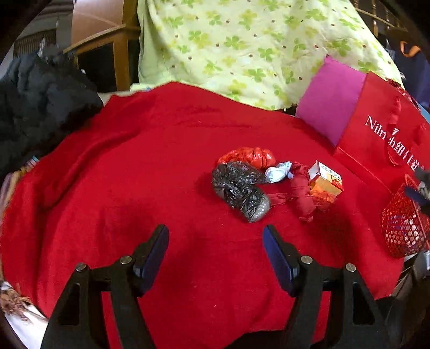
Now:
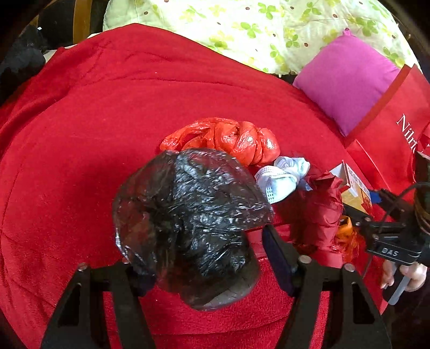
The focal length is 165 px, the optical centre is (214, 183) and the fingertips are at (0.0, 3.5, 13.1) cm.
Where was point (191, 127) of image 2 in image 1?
[231, 153]
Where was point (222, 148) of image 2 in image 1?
[246, 160]
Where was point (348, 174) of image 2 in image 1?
[320, 168]
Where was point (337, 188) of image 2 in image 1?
[305, 170]
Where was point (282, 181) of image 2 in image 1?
[276, 172]
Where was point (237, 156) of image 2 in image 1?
[254, 164]
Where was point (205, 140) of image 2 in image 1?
[238, 158]
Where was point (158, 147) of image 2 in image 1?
[216, 163]
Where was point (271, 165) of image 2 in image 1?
[272, 167]
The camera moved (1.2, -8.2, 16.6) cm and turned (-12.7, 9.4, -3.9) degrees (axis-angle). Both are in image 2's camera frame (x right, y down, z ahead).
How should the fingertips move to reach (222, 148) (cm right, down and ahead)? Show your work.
Same point in image 1: (246, 160)
Lens distortion: small
Without the rotation = (246, 160) rotated by (12.7, -9.4, 3.9) degrees = (222, 123)
Shift in y = 123 - 148 = -25 px
Pixels from centre = 123 - 183 = -60 px
Depth = (focal length * move down - pixels from centre * move ahead) / shift = (165 * (-8.2) - (-60) * 16.6) / (-25) = (-1353 - (-996)) / (-25) = -357 / (-25) = 14.3 cm
Right of the camera = (x - centre x) * depth / focal length = (222 - 214) * 14.3 / 165 = 0.7 cm
Down from the camera = (y - centre y) * depth / focal length = (148 - 183) * 14.3 / 165 = -3.0 cm
From the fingertips = (right, down, depth) - fingertips = (0.7, -3.0, 14.3) - (0.0, 3.5, 13.1) = (0.7, -6.5, 1.2) cm
Between the fingers? no
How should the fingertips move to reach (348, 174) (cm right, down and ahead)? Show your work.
Same point in image 1: (320, 168)
Lens distortion: too large to triangulate
Depth by eye ~ 14.1 cm
Right of the camera ~ 15.4 cm
Down from the camera ~ -1.0 cm
From the fingertips = (right, down, depth) - fingertips = (15.4, -1.0, 14.1) - (0.0, 3.5, 13.1) = (15.4, -4.5, 1.0) cm
Between the fingers? no
